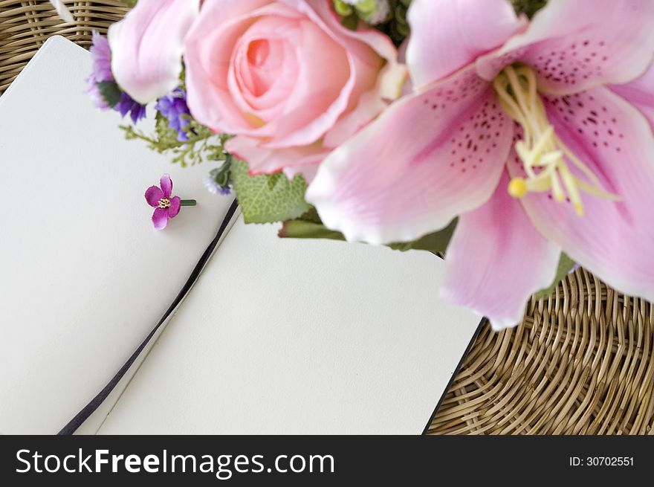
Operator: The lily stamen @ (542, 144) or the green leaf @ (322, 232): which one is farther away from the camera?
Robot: Seen from the camera, of the lily stamen @ (542, 144) and the green leaf @ (322, 232) the further one is the green leaf.
